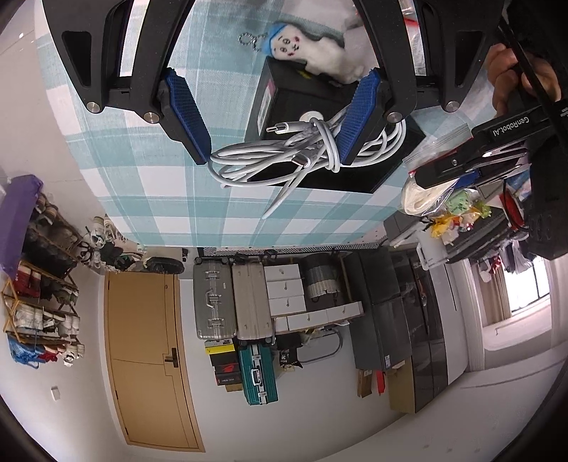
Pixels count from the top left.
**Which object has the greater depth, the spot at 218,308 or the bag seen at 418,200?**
the spot at 218,308

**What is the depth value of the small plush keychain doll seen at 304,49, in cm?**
approximately 14.5 cm

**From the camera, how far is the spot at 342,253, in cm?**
approximately 230.1 cm

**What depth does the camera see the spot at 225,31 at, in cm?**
approximately 14.1 cm

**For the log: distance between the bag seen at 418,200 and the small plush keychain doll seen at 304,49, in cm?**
approximately 17.5 cm

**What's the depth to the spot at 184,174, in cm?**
approximately 30.7 cm

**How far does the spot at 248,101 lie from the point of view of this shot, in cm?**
approximately 21.7 cm

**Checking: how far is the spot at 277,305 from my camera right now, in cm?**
approximately 182.5 cm

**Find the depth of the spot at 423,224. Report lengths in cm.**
approximately 88.9 cm

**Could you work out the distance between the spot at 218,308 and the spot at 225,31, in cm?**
approximately 182.9 cm

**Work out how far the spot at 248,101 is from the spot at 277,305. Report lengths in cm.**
approximately 185.5 cm

